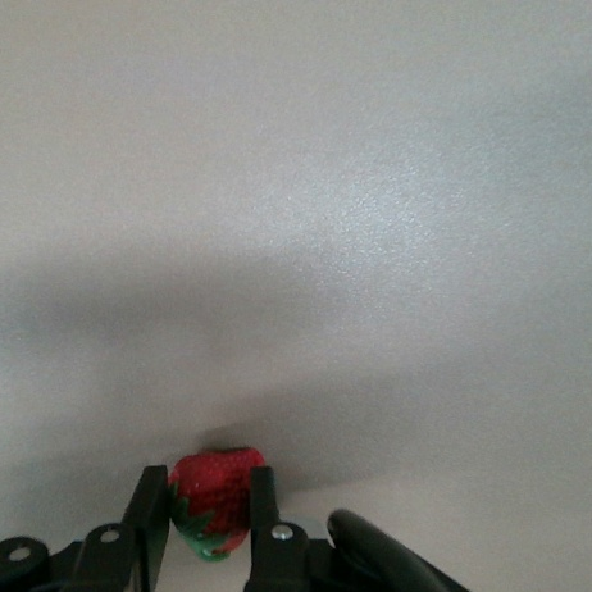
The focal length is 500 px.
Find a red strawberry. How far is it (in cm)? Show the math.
Location: (208, 481)
Endpoints: (197, 554), (220, 451)
Apparent size = √((220 − 197)² + (554 − 451)²) = 106 px
Physical size ≈ 3.1 cm
Distance = focal length × physical size ÷ apparent size = 500 × 3.1 ÷ 106 = 14.6 cm
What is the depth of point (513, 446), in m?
0.172
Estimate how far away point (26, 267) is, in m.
0.170
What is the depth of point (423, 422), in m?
0.172
